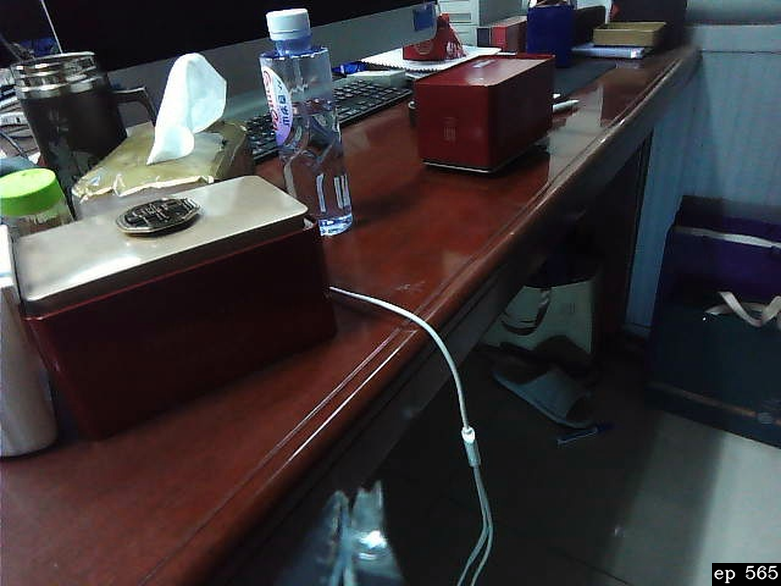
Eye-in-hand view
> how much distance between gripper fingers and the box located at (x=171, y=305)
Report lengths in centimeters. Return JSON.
{"result_cm": 23.5}
